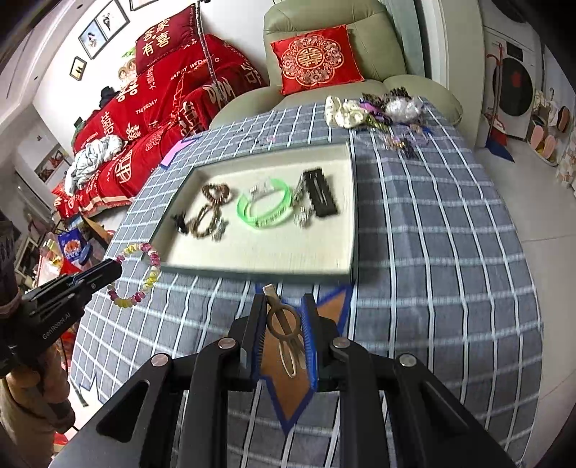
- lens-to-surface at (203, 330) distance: 0.23 m
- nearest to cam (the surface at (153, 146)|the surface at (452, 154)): the surface at (452, 154)
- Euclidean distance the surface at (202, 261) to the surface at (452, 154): 0.43 m
